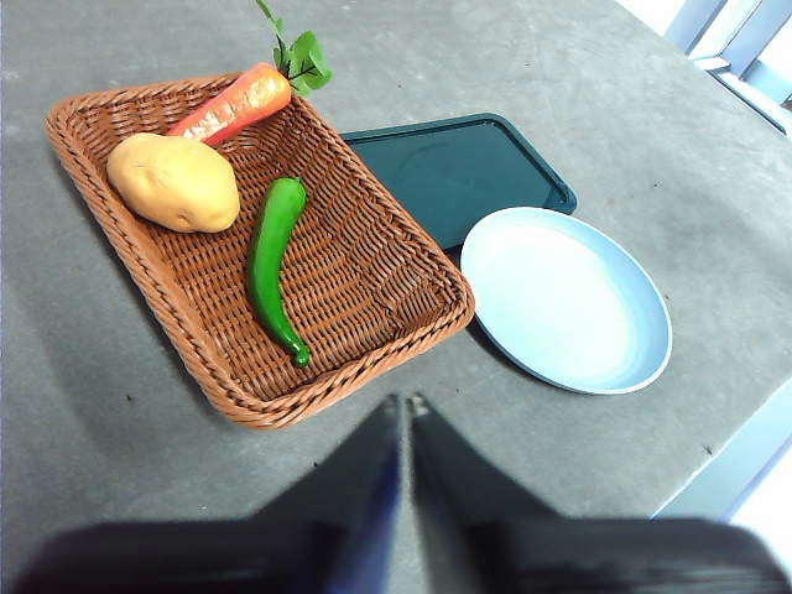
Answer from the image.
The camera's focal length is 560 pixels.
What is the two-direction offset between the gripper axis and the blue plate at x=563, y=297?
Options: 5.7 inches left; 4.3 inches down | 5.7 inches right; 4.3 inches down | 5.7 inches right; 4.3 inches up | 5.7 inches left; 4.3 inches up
5.7 inches right; 4.3 inches down
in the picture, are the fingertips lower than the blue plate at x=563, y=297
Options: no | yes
yes
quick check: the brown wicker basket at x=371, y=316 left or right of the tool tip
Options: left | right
left
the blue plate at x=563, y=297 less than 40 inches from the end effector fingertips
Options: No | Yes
Yes
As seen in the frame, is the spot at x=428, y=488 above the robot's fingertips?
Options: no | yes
no
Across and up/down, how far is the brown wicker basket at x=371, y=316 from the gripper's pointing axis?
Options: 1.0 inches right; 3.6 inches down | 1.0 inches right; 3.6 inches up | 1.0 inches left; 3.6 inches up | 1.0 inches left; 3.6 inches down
1.0 inches left; 3.6 inches down
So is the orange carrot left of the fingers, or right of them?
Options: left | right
left
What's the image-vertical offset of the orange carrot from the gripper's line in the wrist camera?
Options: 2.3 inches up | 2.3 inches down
2.3 inches up
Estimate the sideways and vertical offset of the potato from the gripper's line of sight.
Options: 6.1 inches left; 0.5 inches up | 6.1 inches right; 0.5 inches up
6.1 inches left; 0.5 inches up
